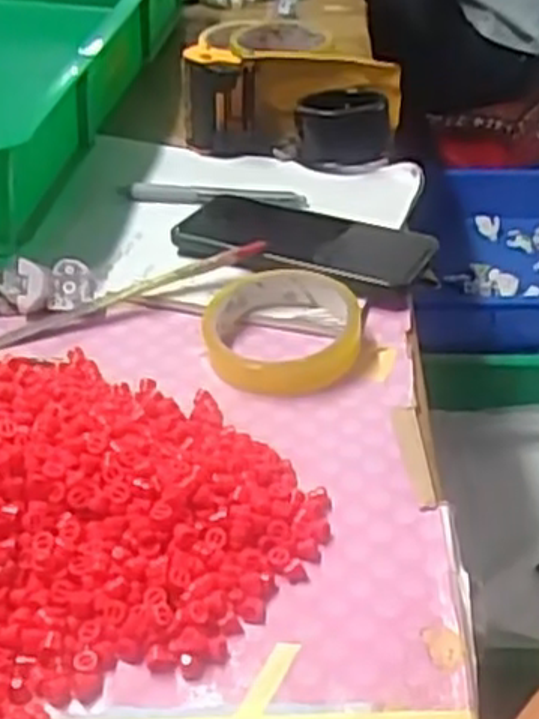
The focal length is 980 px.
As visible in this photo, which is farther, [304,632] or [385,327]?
[385,327]

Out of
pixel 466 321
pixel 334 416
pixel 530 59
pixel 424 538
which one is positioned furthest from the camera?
pixel 530 59

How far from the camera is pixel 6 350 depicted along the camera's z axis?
0.600 metres

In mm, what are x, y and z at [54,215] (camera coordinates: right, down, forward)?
(-148, -99, 691)

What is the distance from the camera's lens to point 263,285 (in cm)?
59.8

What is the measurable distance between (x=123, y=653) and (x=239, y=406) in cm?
17.5

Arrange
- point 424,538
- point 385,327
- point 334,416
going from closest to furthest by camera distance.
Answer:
point 424,538 → point 334,416 → point 385,327

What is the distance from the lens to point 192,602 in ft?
1.331

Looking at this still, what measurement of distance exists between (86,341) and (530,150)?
1.168 metres

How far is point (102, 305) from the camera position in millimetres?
621

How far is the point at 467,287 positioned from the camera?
134.0 centimetres

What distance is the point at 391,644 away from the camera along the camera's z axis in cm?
39.9

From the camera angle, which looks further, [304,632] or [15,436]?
[15,436]

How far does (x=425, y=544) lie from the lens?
44.6cm

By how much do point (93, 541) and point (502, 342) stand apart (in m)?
0.860

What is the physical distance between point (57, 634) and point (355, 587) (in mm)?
128

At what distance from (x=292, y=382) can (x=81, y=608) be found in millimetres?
182

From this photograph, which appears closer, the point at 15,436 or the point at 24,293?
the point at 15,436

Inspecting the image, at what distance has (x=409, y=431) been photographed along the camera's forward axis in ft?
1.670

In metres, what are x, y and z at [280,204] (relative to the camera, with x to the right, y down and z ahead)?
(0.008, -0.112, 0.718)

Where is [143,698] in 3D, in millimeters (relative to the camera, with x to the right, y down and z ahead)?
(-50, 136, 387)

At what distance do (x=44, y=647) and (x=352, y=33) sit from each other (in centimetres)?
86.4

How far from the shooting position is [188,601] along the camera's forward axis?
40.6 cm
